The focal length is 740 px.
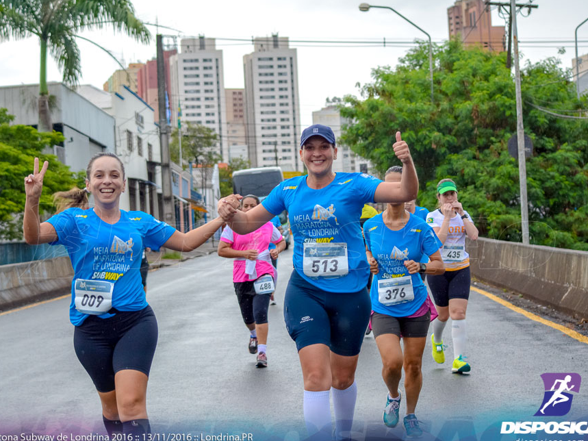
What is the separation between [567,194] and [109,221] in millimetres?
23375

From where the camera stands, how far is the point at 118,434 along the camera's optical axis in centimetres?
398

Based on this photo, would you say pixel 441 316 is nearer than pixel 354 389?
No

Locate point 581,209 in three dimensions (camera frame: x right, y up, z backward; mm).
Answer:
(9440, 349, -24545)

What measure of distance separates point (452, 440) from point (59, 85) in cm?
2684

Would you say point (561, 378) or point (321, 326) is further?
point (561, 378)

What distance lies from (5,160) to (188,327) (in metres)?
11.6

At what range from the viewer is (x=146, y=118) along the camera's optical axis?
87.1 feet

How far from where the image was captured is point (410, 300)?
5405 mm

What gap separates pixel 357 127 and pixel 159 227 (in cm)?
2743

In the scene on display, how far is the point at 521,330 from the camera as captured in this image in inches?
374

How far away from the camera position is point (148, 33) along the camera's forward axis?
74.1ft

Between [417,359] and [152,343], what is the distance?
81.5 inches

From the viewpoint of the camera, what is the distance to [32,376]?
7559mm

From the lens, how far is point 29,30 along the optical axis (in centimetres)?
2303

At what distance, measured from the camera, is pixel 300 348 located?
433 cm

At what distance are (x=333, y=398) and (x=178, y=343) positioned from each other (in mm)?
5192

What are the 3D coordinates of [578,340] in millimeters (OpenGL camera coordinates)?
(3212, -1358, -8461)

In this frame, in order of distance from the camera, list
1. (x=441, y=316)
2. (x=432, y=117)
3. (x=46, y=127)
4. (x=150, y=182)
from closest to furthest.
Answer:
(x=441, y=316)
(x=150, y=182)
(x=46, y=127)
(x=432, y=117)

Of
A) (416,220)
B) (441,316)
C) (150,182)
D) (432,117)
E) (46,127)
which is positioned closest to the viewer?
(416,220)

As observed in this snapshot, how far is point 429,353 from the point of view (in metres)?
8.52

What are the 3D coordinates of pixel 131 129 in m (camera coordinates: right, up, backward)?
(-6.41, 3.60, -29.11)

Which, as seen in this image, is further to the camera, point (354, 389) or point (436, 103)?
point (436, 103)
